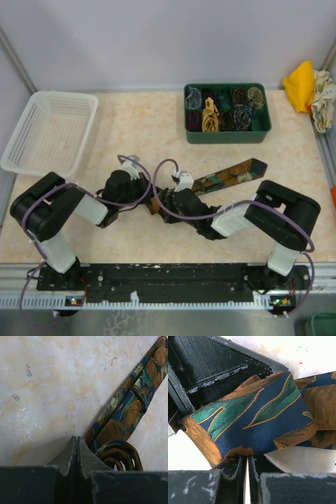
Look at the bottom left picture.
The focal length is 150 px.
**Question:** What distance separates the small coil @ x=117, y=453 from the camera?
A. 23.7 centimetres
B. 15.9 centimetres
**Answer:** B

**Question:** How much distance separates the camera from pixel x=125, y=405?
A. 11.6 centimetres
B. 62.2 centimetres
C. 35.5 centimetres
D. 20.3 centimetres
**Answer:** D

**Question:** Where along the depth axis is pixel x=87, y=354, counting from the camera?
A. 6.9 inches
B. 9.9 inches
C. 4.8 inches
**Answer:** A

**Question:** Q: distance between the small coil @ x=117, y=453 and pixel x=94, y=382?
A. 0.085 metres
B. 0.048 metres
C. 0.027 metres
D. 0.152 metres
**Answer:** A

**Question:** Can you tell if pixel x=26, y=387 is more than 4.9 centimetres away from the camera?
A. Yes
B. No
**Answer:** A

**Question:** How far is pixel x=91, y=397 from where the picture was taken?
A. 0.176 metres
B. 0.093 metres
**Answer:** A

